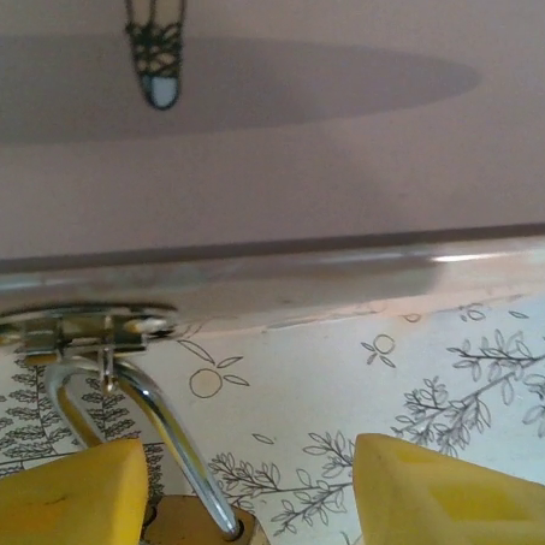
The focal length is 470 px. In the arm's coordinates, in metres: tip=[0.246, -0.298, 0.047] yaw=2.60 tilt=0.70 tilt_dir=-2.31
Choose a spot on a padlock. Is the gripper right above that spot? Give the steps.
Padlock: pixel (200, 535)
Where the gripper would land: (229, 446)
Gap right in the picture ≈ -0.007 m
Gap up in the picture ≈ -0.021 m
Picture right, in the arm's axes = (cos(yaw), sin(yaw)) = (cos(2.60), sin(2.60)) = (-0.857, 0.516)
Picture up, in the arm's axes = (-sin(yaw), cos(yaw)) = (-0.516, -0.857)
Move = gap right × picture right + gap up × picture up = -0.007 × (-0.857, 0.516) + (-0.021) × (-0.516, -0.857) = (0.017, 0.014) m
Goal = tip + move = (0.246, -0.298) + (0.017, 0.014) = (0.263, -0.284) m
Distance to move = √(0.017² + 0.014²) = 0.022 m
Lined up (within 0.02 m)? 0.022 ≥ 0.02, so no
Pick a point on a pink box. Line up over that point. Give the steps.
Pink box: pixel (236, 182)
Where the gripper would land: (229, 446)
Gap right in the picture ≈ -0.008 m
Gap up in the picture ≈ 0.033 m
Picture right, in the arm's axes = (cos(yaw), sin(yaw)) = (cos(2.60), sin(2.60)) = (-0.857, 0.516)
Picture up, in the arm's axes = (-sin(yaw), cos(yaw)) = (-0.516, -0.857)
Move = gap right × picture right + gap up × picture up = -0.008 × (-0.857, 0.516) + 0.033 × (-0.516, -0.857) = (-0.010, -0.032) m
Goal = tip + move = (0.246, -0.298) + (-0.010, -0.032) = (0.236, -0.330) m
Distance to move = √((-0.010)² + (-0.032)²) = 0.034 m
Already lined up (within 0.02 m)? 0.034 ≥ 0.02, so no
